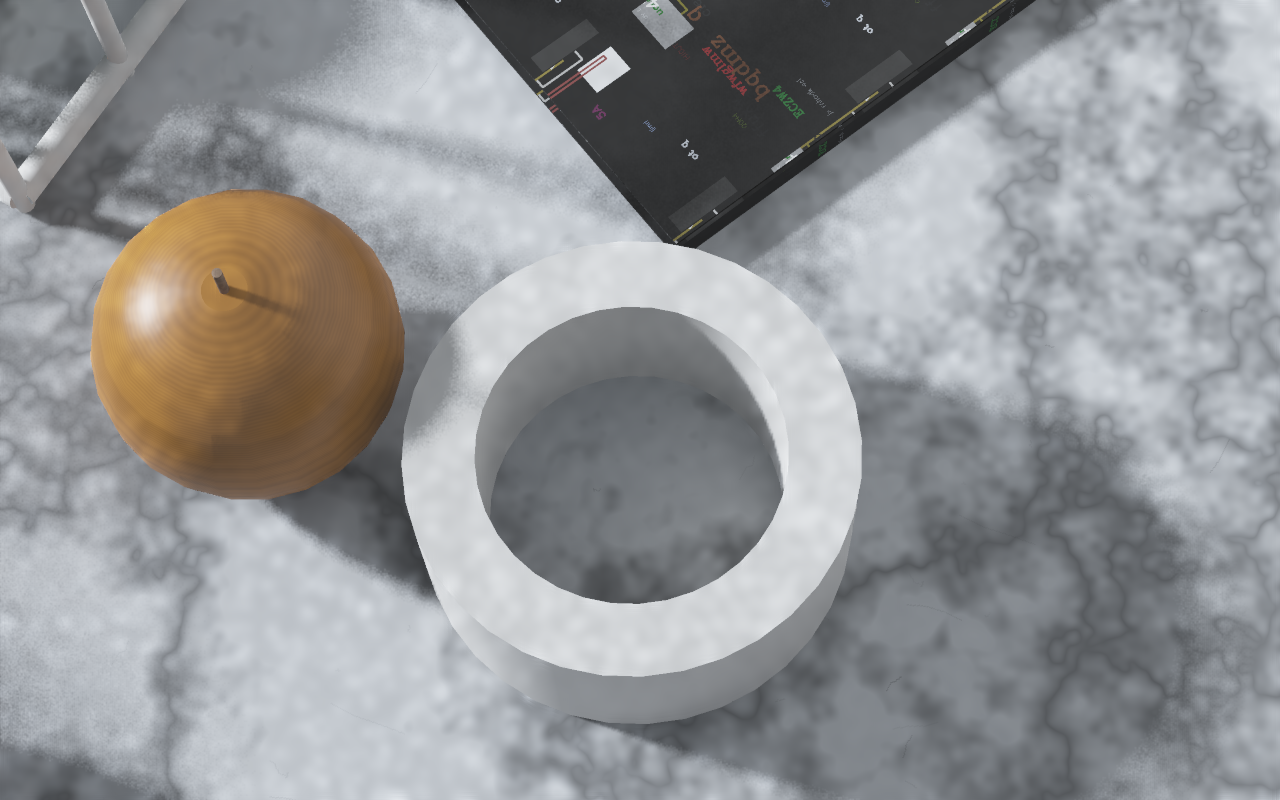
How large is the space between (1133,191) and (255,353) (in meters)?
0.243

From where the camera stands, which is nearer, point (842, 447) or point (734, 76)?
point (842, 447)

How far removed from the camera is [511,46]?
28.41 inches

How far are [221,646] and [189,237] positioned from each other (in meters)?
0.108

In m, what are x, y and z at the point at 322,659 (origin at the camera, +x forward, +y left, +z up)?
(0.673, 0.081, -0.066)

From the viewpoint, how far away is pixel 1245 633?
2.196 ft

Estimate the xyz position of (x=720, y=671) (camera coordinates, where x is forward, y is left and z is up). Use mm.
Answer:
(632, -19, -65)

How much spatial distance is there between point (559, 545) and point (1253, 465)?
0.181m

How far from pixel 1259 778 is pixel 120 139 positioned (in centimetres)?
34.6

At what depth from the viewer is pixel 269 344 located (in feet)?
2.063

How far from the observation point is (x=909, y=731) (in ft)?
2.174

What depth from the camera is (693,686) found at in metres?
0.637

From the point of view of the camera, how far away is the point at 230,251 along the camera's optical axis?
0.635 m

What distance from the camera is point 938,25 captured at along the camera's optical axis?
72.0 centimetres

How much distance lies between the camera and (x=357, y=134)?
2.376 ft

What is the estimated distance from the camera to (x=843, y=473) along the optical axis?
2.087 feet

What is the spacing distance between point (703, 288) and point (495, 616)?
0.097m

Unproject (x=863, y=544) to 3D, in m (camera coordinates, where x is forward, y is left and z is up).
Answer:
(0.680, -0.057, -0.037)

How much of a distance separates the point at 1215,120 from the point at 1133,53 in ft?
0.096

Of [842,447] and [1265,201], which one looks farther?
[1265,201]
